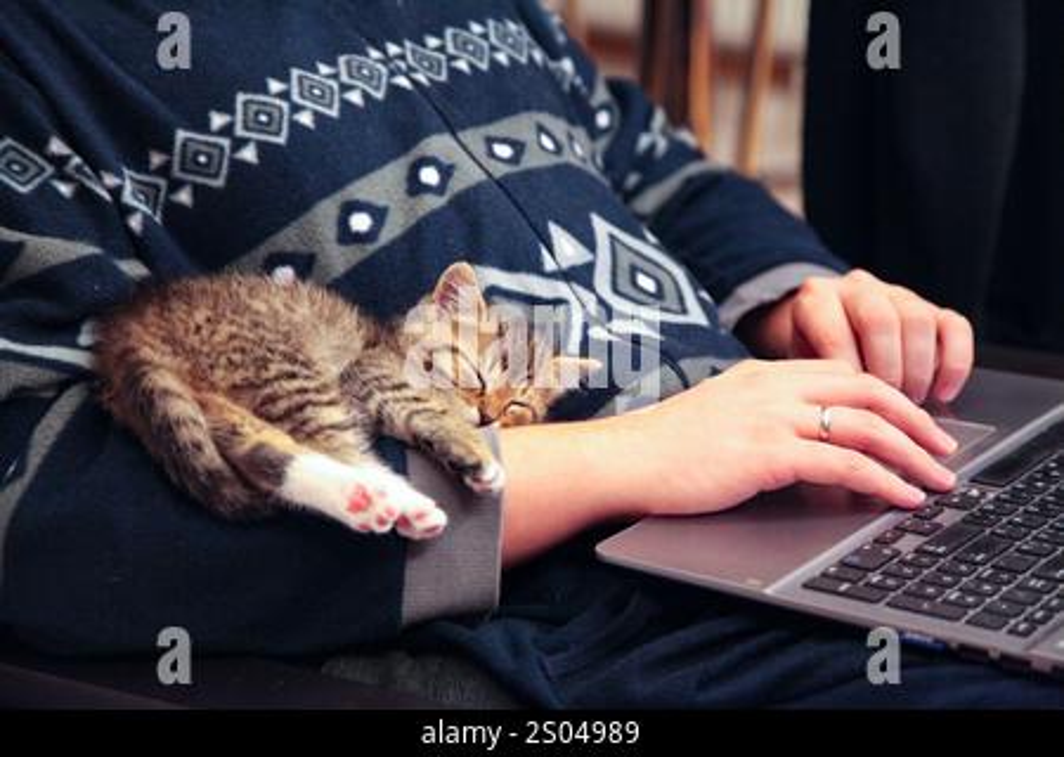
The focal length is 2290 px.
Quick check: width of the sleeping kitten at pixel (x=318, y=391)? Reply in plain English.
103 mm, roughly.
